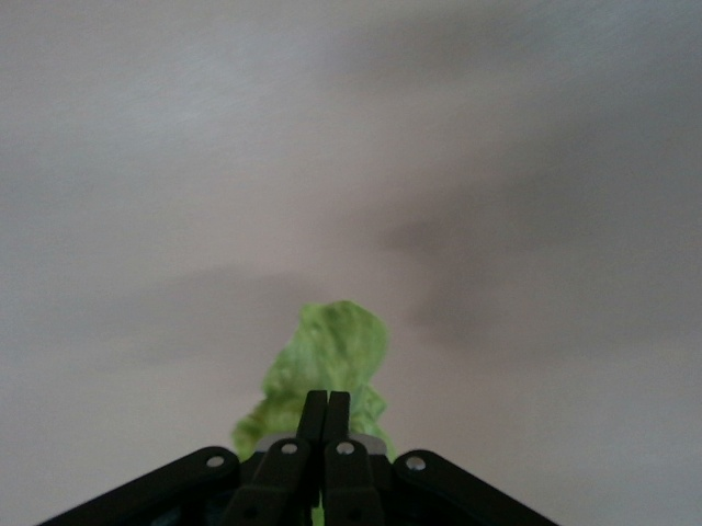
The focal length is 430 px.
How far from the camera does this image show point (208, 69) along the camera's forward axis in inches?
9.59

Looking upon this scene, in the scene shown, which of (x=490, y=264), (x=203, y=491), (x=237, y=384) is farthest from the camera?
(x=237, y=384)

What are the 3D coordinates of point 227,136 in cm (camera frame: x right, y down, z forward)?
(-7.7, -8.0, 25.8)

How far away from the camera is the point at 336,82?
246mm

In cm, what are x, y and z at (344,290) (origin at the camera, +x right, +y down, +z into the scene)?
(-0.7, 1.6, 29.9)

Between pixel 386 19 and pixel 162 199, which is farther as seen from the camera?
pixel 162 199

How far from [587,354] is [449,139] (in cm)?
19.5

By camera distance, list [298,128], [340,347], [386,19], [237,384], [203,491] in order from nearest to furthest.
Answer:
[203,491] → [340,347] → [386,19] → [298,128] → [237,384]

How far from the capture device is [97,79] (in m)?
0.246

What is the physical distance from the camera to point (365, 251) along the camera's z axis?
0.287 metres

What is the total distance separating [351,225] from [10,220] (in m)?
0.227

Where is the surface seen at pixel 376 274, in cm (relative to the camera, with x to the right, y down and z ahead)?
(1.5, 0.5, 29.4)

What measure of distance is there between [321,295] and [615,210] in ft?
0.665

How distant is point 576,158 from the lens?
0.262 meters

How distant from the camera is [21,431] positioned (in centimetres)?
35.4

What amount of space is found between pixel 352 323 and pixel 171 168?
0.543 ft

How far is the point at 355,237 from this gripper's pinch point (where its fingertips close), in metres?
0.145

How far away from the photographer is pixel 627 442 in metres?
0.352

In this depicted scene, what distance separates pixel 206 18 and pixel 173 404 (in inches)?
10.98

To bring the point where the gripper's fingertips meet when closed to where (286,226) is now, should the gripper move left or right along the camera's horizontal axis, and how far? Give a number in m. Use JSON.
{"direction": "left", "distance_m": 0.034}

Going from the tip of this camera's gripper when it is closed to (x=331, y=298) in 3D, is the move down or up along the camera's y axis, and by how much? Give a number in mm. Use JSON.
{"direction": "up", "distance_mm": 40}

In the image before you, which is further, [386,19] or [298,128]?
[298,128]

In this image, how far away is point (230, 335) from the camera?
31.4 centimetres

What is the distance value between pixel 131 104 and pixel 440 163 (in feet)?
0.623

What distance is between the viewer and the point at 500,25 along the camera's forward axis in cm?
23.4

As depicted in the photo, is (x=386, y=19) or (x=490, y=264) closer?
(x=386, y=19)

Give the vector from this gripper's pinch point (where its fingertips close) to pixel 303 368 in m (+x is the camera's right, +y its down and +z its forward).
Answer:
(-0.010, -0.022, 0.006)
